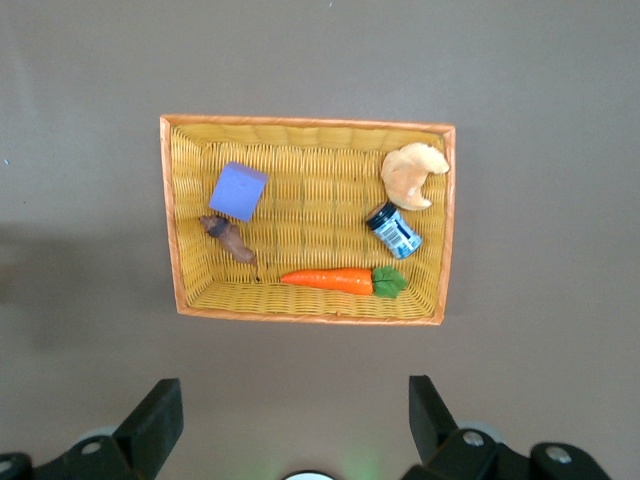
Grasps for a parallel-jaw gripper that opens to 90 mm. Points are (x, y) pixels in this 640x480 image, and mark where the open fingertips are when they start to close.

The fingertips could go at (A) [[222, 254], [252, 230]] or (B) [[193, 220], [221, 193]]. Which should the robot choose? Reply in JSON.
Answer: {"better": "A", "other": "slips"}

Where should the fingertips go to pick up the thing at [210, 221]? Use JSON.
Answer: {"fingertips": [[218, 246], [245, 225]]}

